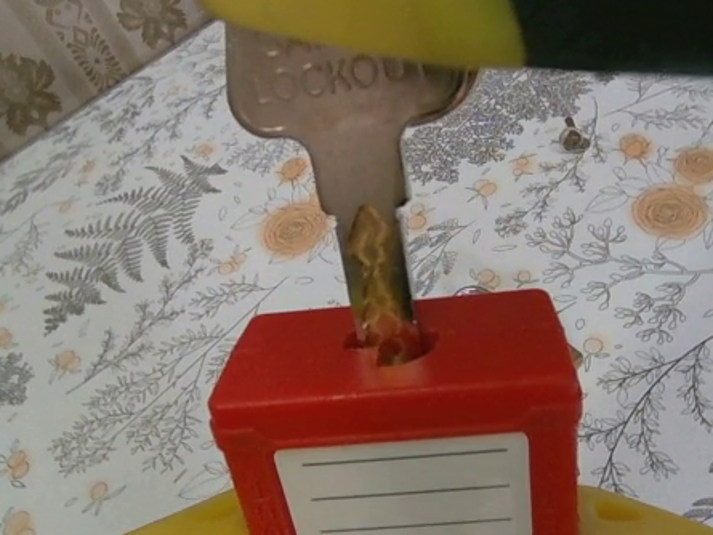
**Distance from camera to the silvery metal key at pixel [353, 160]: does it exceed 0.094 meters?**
No

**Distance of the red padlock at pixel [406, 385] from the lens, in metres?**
The distance between the lens and the red padlock at pixel [406, 385] is 0.062 meters.

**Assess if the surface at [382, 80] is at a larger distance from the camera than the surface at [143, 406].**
No

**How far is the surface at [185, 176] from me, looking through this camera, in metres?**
In this image, the depth of the surface at [185, 176] is roughly 0.459 meters.

